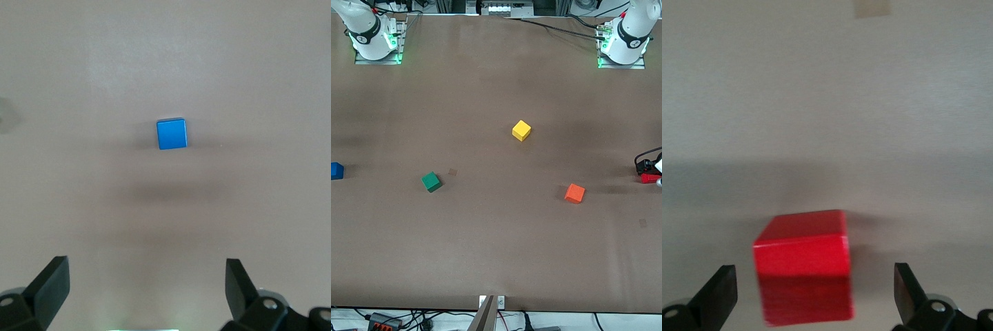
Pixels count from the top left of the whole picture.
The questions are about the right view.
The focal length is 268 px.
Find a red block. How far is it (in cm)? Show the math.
Pixel: (805, 266)
Edges: (756, 273), (849, 263)
Span in the image = sqrt((849 - 756)^2 + (273 - 263)^2) = 94 px
Physical span ≈ 5.0 cm
Depth = focal length * physical span / span in the image = 268 * 5.0 / 94 = 14.3 cm
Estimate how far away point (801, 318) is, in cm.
14.5
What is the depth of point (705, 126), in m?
0.18
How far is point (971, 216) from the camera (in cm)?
18.3
